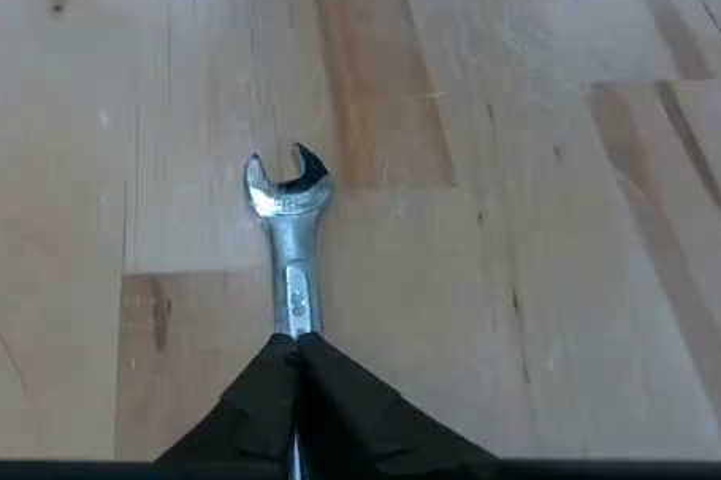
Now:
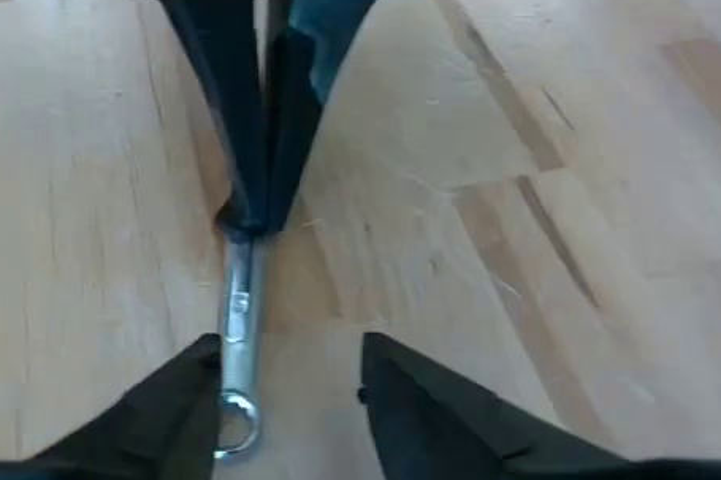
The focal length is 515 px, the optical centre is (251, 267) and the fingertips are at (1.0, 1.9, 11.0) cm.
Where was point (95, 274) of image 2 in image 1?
[208, 111]
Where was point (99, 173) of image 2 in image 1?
[219, 20]
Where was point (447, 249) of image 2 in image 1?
[572, 140]
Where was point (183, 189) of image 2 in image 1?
[302, 46]
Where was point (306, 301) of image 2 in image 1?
[417, 167]
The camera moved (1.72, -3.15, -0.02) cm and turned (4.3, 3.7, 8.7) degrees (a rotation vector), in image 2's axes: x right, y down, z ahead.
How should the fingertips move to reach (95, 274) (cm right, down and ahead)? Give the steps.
Same point in image 1: (208, 111)
Lens distortion: small
Without the rotation = (208, 111) rotated by (-4.3, -3.7, -8.7) degrees = (155, 162)
Shift in y = 162 - 274 = -112 px
Pixels from centre = 162 - 267 = -105 px
Depth = (focal length * move down - pixels from centre * move ahead) / shift = (515 * (-3.15) - (-105) * (-0.02)) / (-112) = (-1622.25 - 2.1) / (-112) = -1624.35 / (-112) = 14.5 cm
Right of the camera = (x - centre x) * depth / focal length = (95 - 251) * 14.5 / 515 = -4.4 cm
Down from the camera = (y - centre y) * depth / focal length = (274 - 267) * 14.5 / 515 = 0.2 cm
From the fingertips = (right, down, depth) - fingertips = (-4.4, 0.2, 14.5) - (1.0, 1.9, 11.0) = (-5.4, -1.7, 3.5) cm
Would closing now pinch that exact spot? no
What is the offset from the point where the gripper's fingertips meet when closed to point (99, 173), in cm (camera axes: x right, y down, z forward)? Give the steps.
Same point in image 1: (219, 20)
Lens distortion: small
Without the rotation = (219, 20) rotated by (-4.3, -3.7, -8.7) degrees = (154, 74)
Shift in y = 74 - 173 = -99 px
Pixels from centre = 74 - 267 = -193 px
Depth = (focal length * move down - pixels from centre * move ahead) / shift = (515 * (-3.15) - (-193) * (-0.02)) / (-99) = (-1622.25 - 3.86) / (-99) = -1626.11 / (-99) = 16.4 cm
Right of the camera = (x - centre x) * depth / focal length = (99 - 251) * 16.4 / 515 = -4.8 cm
Down from the camera = (y - centre y) * depth / focal length = (173 - 267) * 16.4 / 515 = -3.0 cm
From the fingertips = (right, down, depth) - fingertips = (-4.8, -3.0, 16.4) - (1.0, 1.9, 11.0) = (-5.8, -4.9, 5.4) cm
Would closing now pinch that exact spot? no
